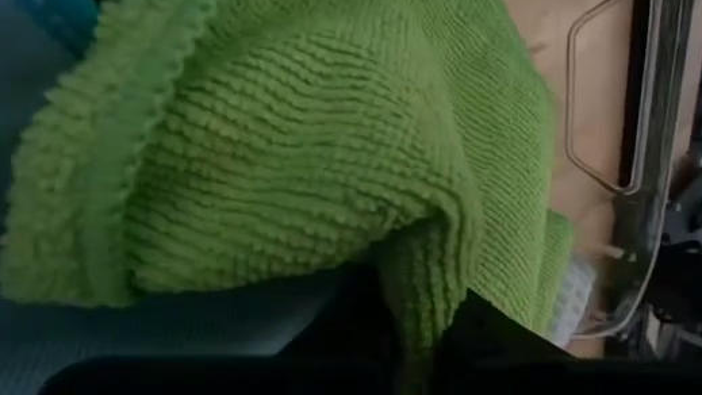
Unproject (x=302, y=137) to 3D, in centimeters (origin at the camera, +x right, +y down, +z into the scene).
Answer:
(-0.9, -1.1, 8.2)

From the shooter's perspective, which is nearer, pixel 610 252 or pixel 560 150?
pixel 560 150

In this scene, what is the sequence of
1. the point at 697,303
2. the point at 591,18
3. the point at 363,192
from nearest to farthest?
1. the point at 363,192
2. the point at 591,18
3. the point at 697,303

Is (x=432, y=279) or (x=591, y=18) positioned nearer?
(x=432, y=279)

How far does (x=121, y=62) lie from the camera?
0.267 feet

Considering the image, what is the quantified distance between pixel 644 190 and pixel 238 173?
0.457 meters

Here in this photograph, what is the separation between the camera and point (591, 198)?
1.248ft

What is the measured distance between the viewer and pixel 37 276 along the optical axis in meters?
0.079

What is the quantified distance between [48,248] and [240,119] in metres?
0.041

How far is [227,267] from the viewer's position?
7.8cm

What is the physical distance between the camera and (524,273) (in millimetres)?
128

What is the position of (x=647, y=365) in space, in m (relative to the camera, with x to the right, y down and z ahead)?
(0.024, 0.014, 0.034)

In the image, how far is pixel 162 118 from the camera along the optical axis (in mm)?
78

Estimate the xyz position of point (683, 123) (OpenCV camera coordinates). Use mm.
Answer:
(378, -84, 484)

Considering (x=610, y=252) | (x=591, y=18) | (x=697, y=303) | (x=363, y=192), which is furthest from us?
(x=610, y=252)

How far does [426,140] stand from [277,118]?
2.8 cm

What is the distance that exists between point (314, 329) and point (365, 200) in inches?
0.93

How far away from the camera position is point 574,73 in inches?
12.01

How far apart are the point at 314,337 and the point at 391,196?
0.090 feet

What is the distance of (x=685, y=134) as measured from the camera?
0.491 meters

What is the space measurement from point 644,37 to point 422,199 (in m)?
0.379

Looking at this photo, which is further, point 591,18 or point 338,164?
point 591,18

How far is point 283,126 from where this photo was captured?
0.083 m
